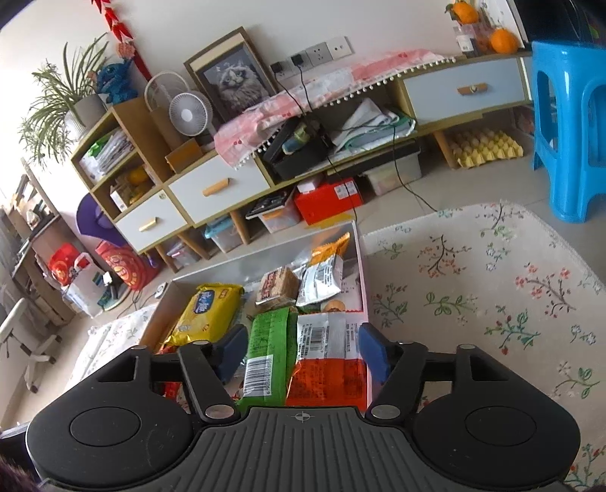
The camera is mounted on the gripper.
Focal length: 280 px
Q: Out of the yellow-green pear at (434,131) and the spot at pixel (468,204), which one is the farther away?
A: I don't see the yellow-green pear anywhere in the frame.
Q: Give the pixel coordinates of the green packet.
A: (271,352)
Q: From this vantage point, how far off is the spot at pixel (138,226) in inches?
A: 43.3 inches
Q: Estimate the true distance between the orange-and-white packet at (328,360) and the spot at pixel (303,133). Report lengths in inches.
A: 31.4 inches
